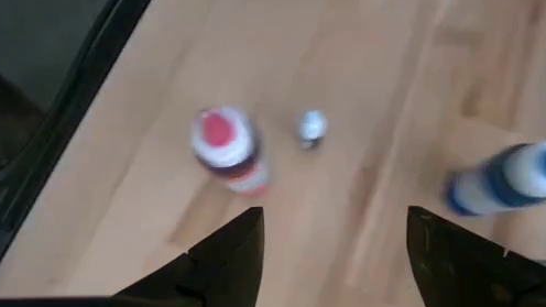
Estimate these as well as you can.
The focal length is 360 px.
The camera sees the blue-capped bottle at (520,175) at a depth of 0.17 m.
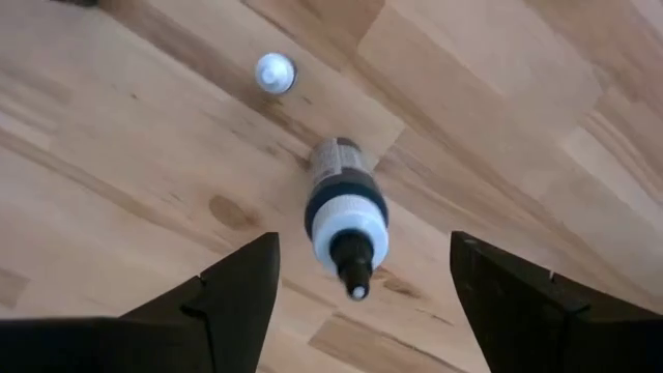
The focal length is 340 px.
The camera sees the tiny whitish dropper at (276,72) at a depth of 0.14 m.
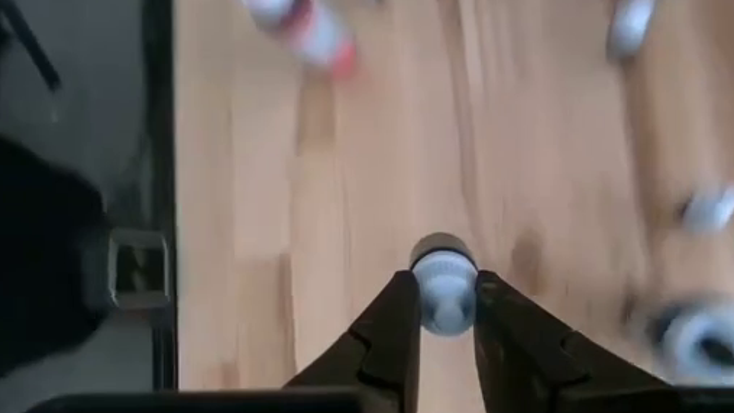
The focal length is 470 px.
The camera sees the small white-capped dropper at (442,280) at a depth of 0.10 m.
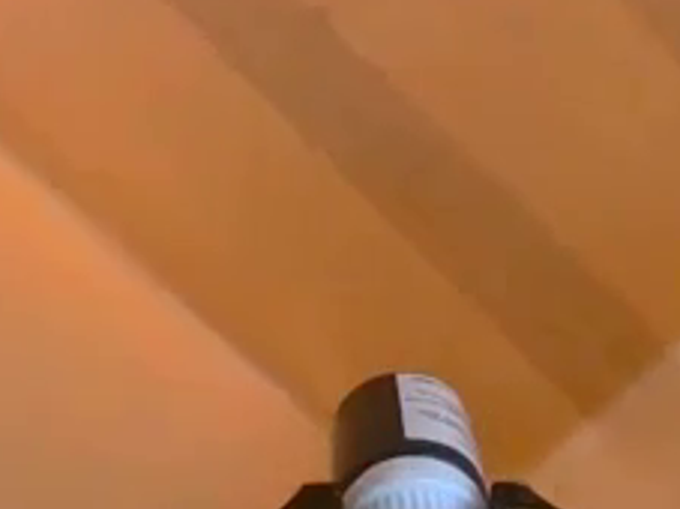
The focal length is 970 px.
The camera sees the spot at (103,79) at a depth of 0.14 m.
